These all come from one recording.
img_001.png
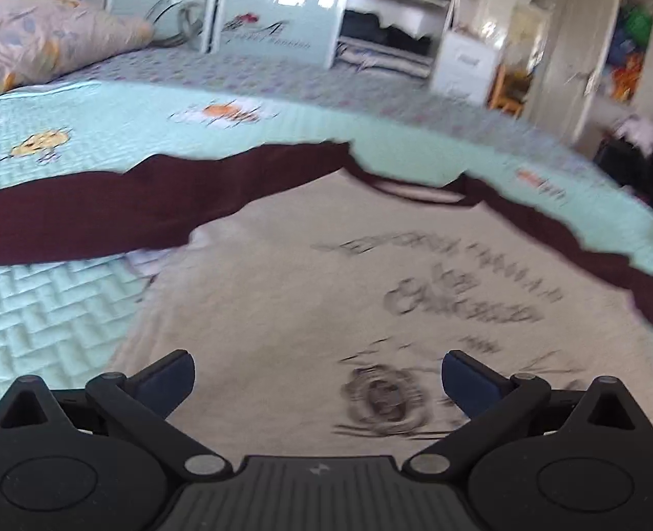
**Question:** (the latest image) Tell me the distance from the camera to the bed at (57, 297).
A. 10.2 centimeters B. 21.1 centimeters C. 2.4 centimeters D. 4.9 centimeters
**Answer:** B

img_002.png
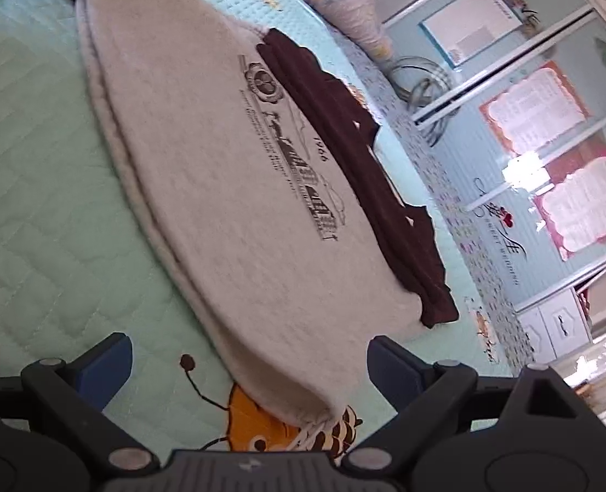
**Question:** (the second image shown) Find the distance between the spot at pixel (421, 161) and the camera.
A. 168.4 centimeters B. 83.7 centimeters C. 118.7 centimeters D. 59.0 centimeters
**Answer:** C

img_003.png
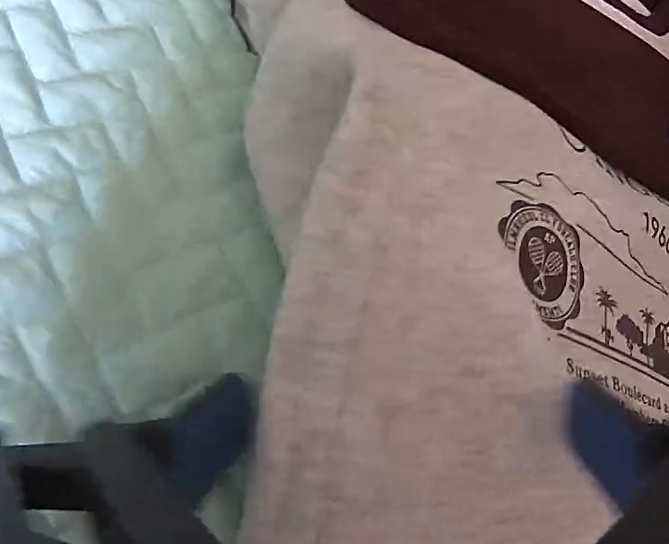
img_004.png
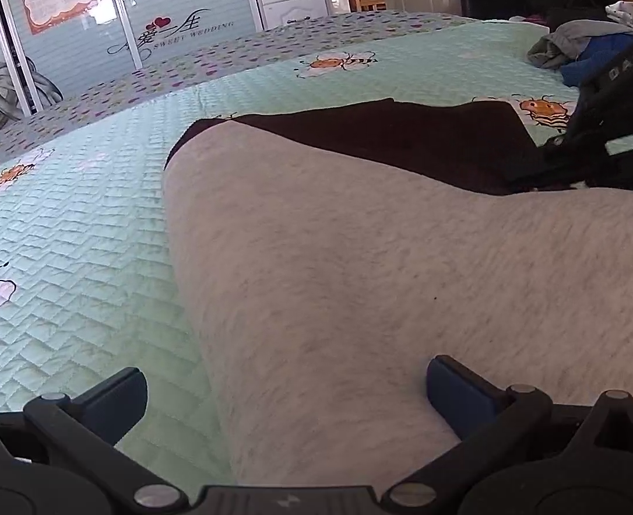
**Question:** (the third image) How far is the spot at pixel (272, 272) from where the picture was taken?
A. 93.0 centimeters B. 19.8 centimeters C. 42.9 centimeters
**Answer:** B

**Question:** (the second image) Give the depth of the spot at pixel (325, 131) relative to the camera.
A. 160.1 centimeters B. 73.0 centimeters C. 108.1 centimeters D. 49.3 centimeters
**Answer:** D

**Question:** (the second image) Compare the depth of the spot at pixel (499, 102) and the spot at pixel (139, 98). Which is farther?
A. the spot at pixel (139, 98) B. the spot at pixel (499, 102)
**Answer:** B

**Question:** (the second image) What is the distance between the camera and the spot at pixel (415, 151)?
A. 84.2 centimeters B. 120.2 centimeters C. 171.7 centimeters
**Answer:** B

